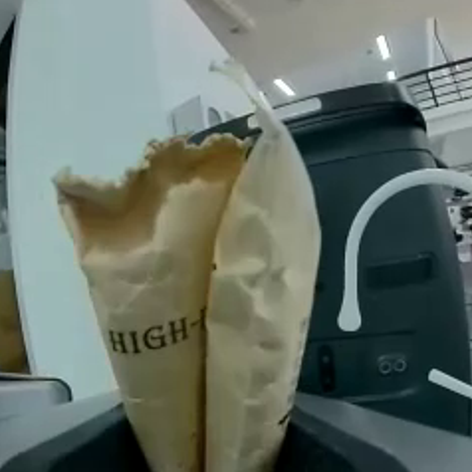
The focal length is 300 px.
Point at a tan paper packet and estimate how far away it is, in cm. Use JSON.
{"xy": [268, 233], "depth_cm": 6.5}
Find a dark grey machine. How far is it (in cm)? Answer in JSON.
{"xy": [355, 137], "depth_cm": 49.2}
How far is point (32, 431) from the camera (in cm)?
6.4
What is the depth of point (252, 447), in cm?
7.1
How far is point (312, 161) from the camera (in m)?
0.52
